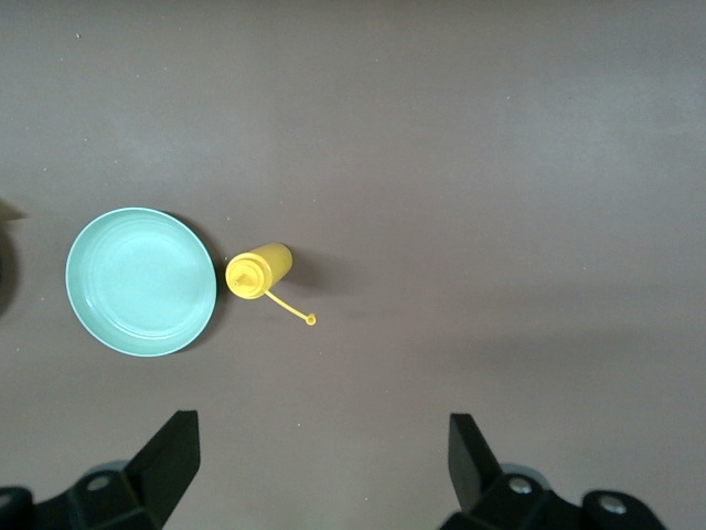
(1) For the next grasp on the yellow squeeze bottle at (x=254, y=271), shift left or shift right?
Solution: It's left for the yellow squeeze bottle at (x=254, y=271).
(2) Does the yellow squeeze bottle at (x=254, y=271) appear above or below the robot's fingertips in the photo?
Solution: In the photo, the yellow squeeze bottle at (x=254, y=271) is above the robot's fingertips.
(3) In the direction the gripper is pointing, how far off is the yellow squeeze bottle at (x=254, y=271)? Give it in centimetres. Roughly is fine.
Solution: The yellow squeeze bottle at (x=254, y=271): 27 centimetres.
